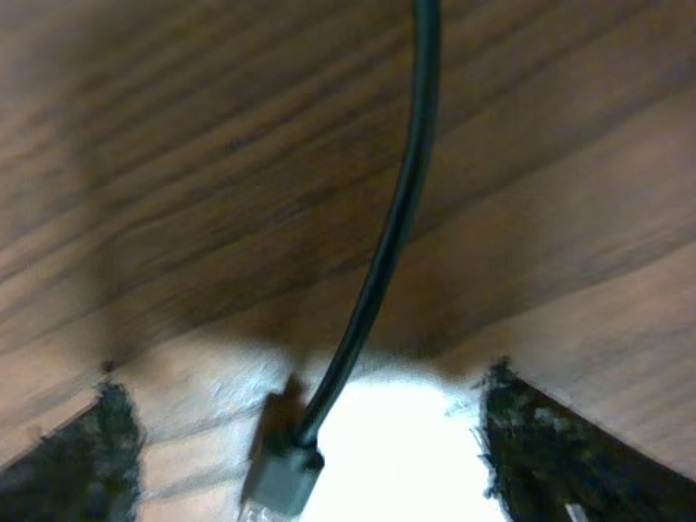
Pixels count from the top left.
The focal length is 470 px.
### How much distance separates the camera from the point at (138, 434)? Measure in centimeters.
11.4 cm

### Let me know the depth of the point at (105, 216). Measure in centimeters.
10.5 cm

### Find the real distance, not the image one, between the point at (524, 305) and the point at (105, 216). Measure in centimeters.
9.9 cm

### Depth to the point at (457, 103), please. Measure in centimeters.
10.3 cm

